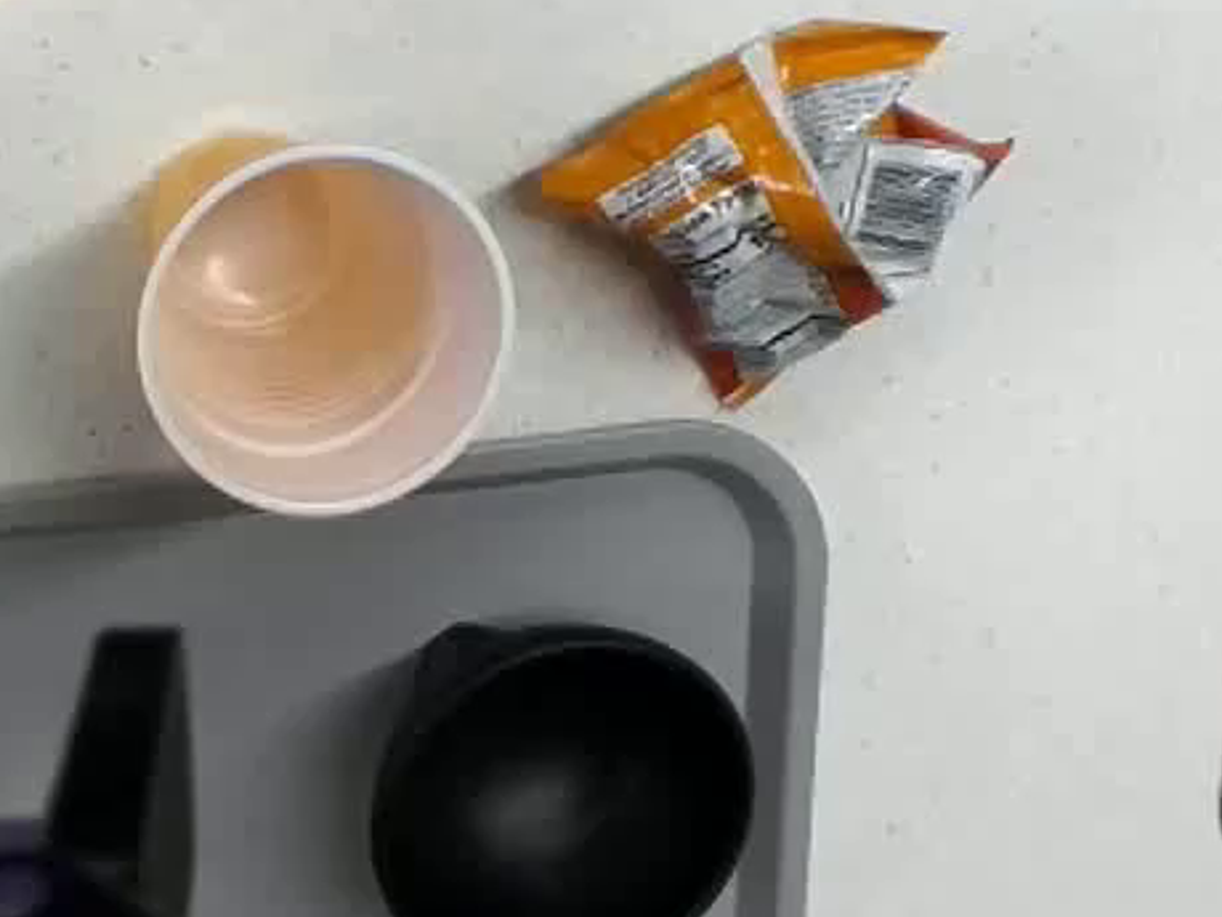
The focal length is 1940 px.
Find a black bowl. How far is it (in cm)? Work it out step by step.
Pixel: (564, 806)
Edges: (373, 793), (746, 824)
Span in pixels = √((746 - 373)² + (824 - 793)²) = 374 px
True span ≈ 12.3 cm
Distance from the camera = focal length × true span / span in pixels = 1940 × 12.3 / 374 = 63.8 cm
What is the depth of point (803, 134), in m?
0.545
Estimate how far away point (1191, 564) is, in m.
0.690
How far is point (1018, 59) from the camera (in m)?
0.609
